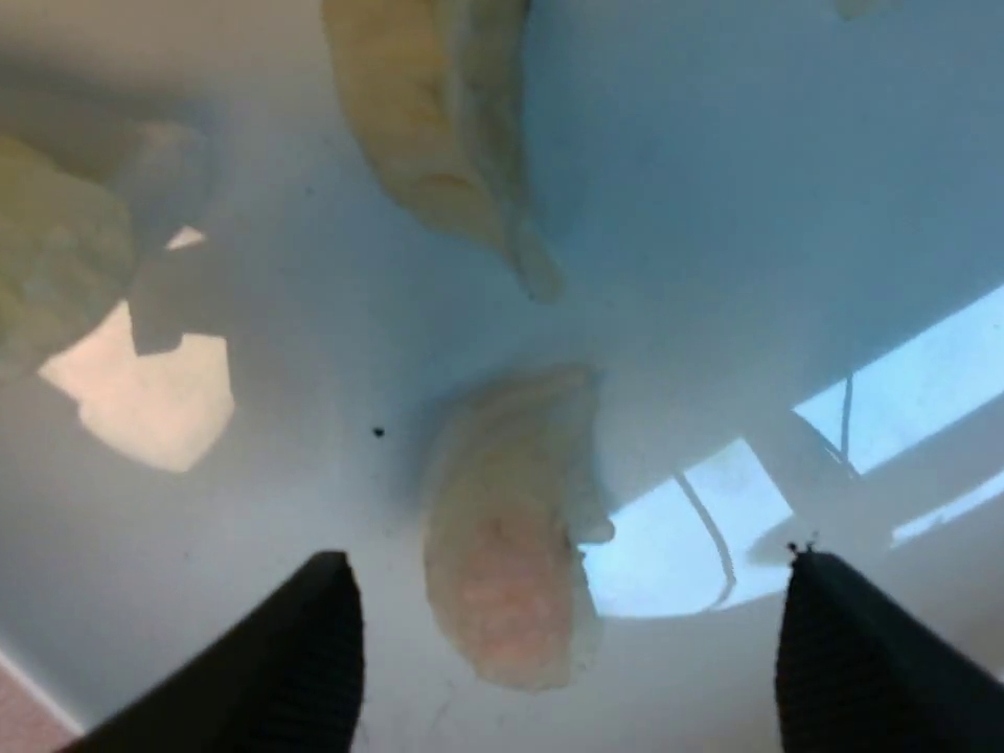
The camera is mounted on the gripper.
What would a ruler say the pinkish dumpling at column 505, row 533 is, lengthwise, in inches? Digits only.
Answer: 1.8
Can you estimate how wide the pinkish dumpling at column 505, row 533 actually is, in inches? Digits only.
Answer: 1.1
How far does the pinkish dumpling at column 505, row 533 sit from the beige dumpling at column 438, row 126, in inches? Digits only.
Answer: 2.5
Which is the more faraway one, the pinkish dumpling at column 505, row 533 or the beige dumpling at column 438, row 126?
Answer: pinkish dumpling
